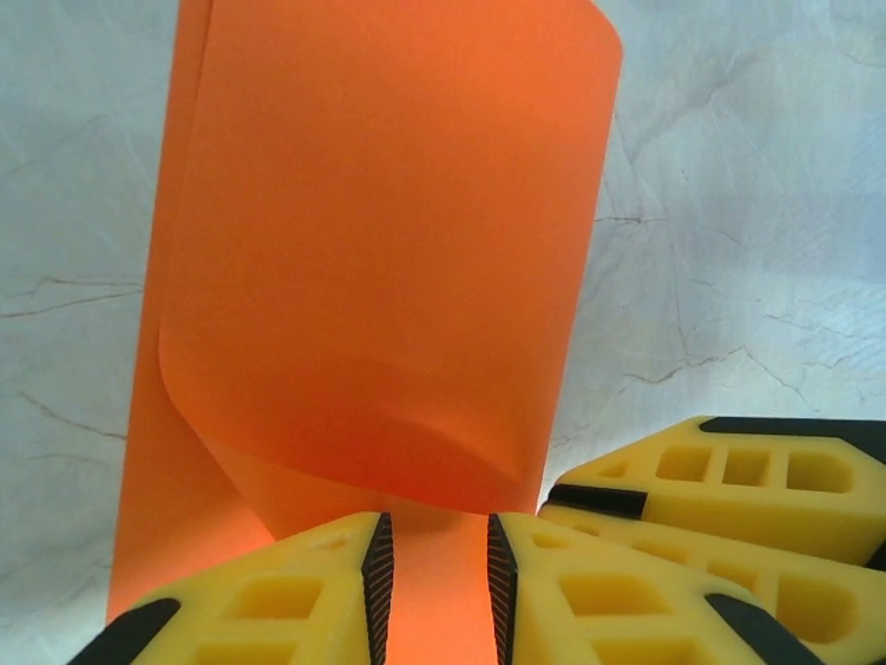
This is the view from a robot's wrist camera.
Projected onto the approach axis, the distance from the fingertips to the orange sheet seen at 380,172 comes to 3.7 cm.
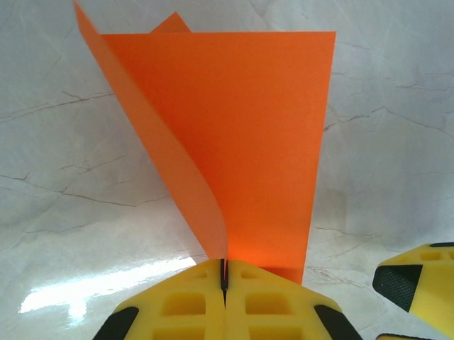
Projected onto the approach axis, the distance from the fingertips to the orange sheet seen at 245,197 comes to 3.4 cm.
